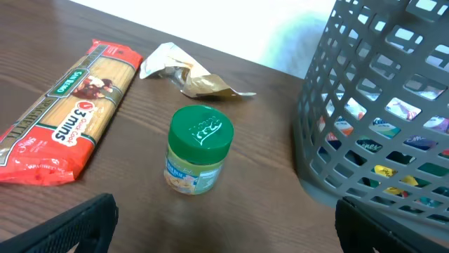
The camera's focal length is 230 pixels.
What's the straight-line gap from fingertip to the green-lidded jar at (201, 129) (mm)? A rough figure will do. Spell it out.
One hundred thirty-seven millimetres
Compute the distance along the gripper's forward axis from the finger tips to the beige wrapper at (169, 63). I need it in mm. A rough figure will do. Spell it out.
Three hundred forty-three millimetres
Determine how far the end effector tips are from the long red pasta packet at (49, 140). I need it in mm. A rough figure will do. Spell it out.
Two hundred twenty-nine millimetres
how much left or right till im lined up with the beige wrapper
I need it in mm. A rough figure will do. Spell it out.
Left one hundred one millimetres
